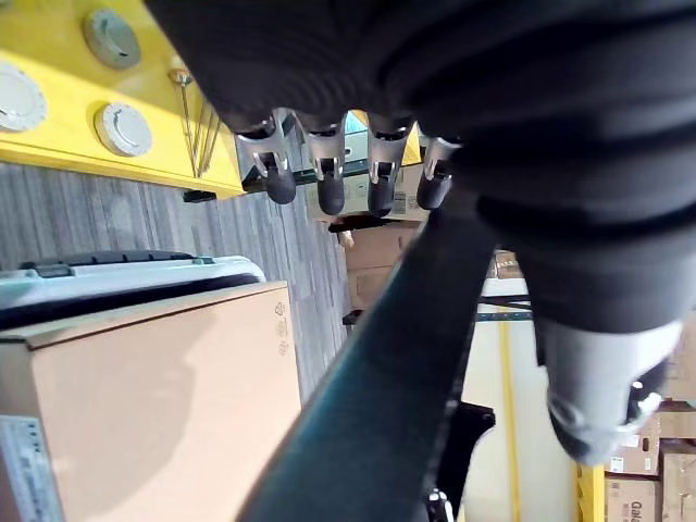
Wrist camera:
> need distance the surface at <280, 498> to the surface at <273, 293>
Roughly 44.8 centimetres in a straight line.
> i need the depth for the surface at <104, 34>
Somewhere near 61.7 centimetres.
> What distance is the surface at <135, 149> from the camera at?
The surface at <135, 149> sits about 65.1 centimetres away.
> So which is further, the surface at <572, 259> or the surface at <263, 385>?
It would be the surface at <263, 385>.
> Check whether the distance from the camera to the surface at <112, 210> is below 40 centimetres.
no
